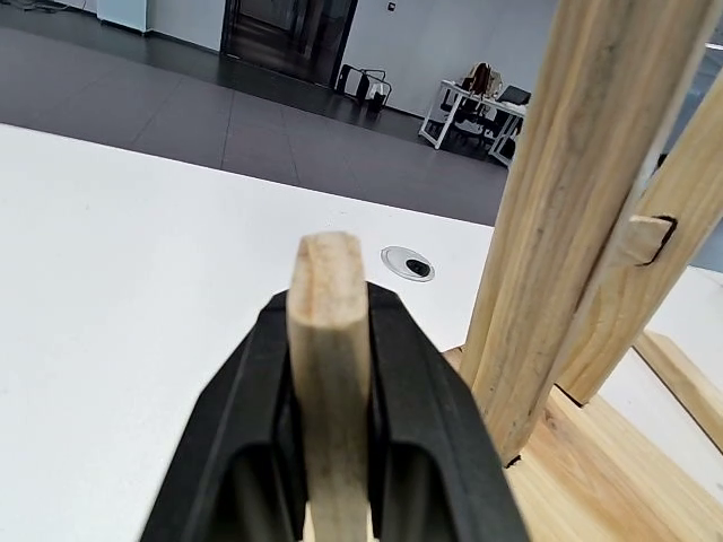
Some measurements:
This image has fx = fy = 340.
What distance separates the wooden leg at 331,372 from the camera, in cm?
Answer:
approx. 6.1 centimetres
What distance separates the spot at 670,484 from the camera, in cm?
Answer:
approx. 21.9 centimetres
What distance separates the spot at 23,359 from the camera, in cm?
Answer:
approx. 17.2 centimetres
What distance separates the spot at 64,329 from the camera, in cm?
Answer:
approx. 19.3 centimetres
